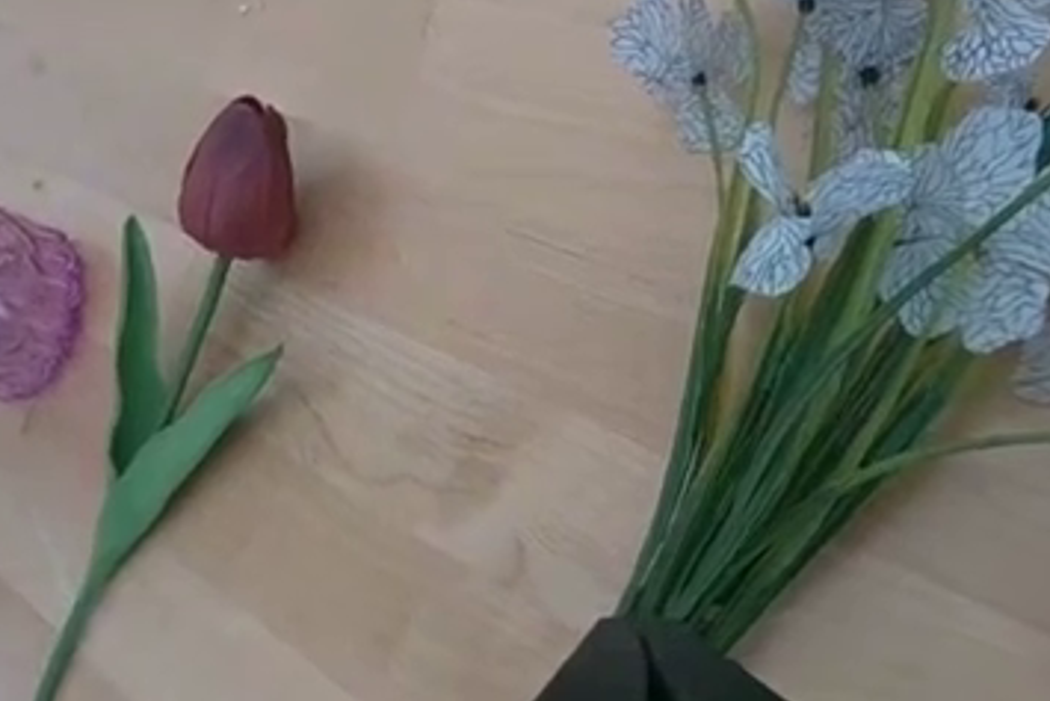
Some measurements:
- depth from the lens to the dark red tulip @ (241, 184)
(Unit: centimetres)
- approximately 26.4 centimetres
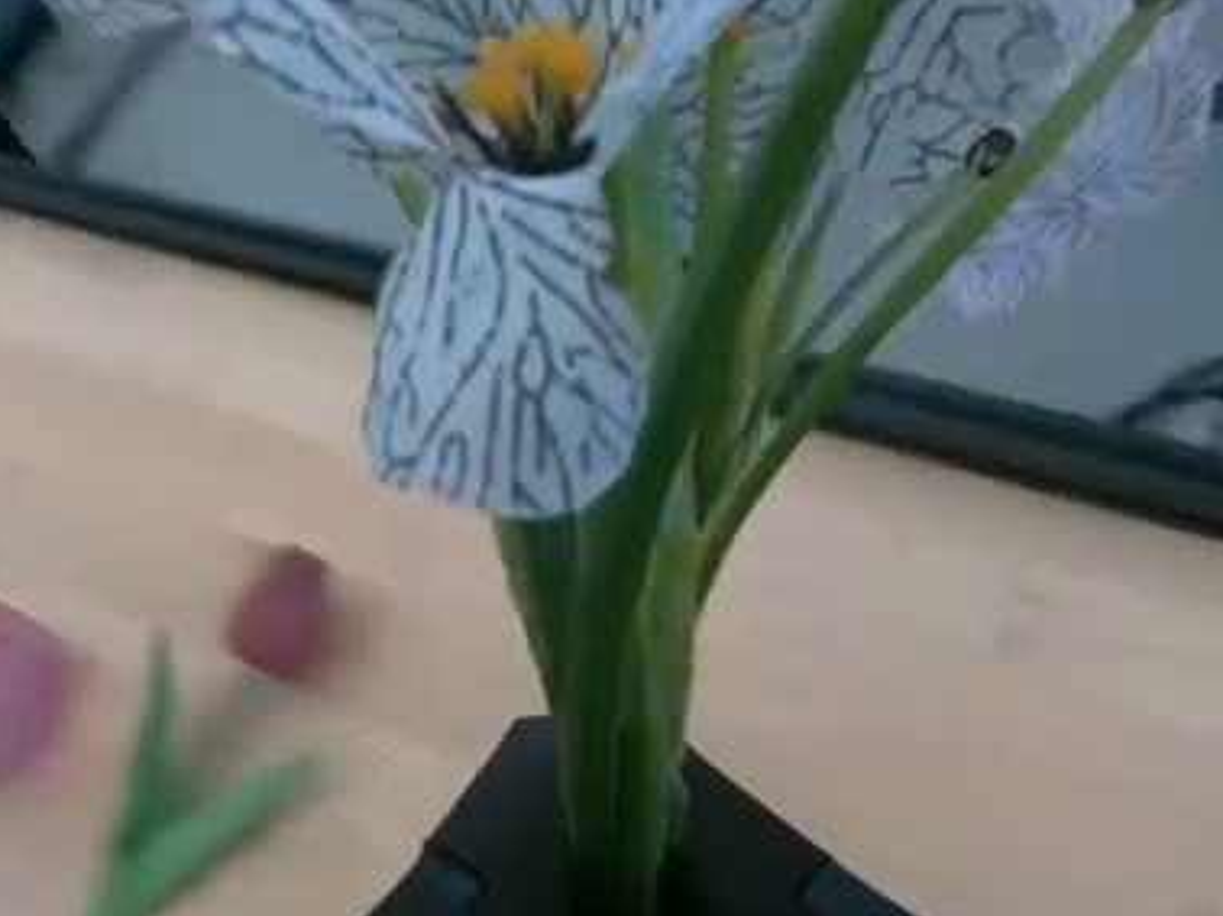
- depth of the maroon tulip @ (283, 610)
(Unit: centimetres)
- approximately 35.2 centimetres
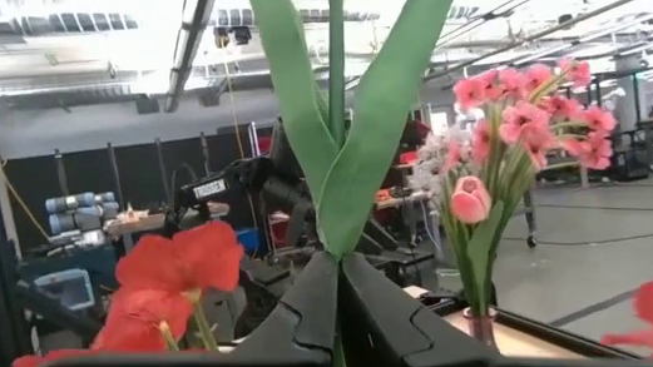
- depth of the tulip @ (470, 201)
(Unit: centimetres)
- approximately 33.7 centimetres
